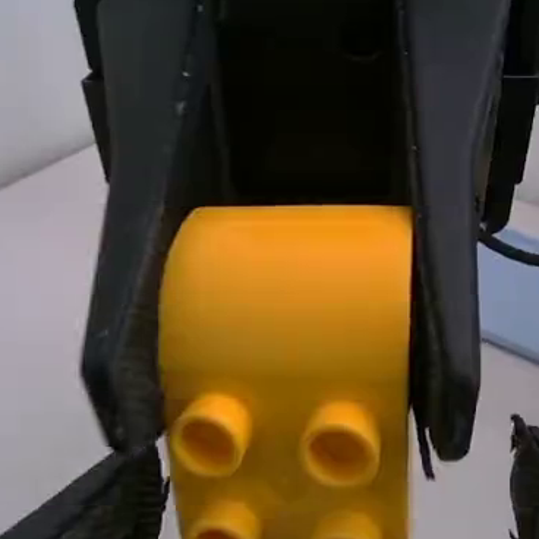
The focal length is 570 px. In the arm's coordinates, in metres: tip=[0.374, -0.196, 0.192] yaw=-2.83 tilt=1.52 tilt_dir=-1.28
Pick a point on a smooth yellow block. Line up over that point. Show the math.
Smooth yellow block: pixel (287, 312)
Going straight down, the gripper lands at: (337, 460)
Error right in the image ~ -0.015 m
Error up in the image ~ -0.012 m, ignoring height (the point only appears above the landing spot because of the viewpoint)
Image right, in the arm's axes = (cos(yaw), sin(yaw)) = (cos(-2.83), sin(-2.83)) = (-0.952, -0.307)
Image up, in the arm's axes = (-sin(yaw), cos(yaw)) = (0.307, -0.952)
Move = error right * image right + error up * image up = -0.015 * (-0.952, -0.307) + (-0.012) * (0.307, -0.952) = (0.011, 0.016) m
New position = tip + move = (0.374, -0.196) + (0.011, 0.016) = (0.385, -0.180) m
Distance to move = sqrt(0.011**2 + 0.016**2) = 0.019 m
Lined up to begin with (within 0.02 m)? 0.019 < 0.02, so yes
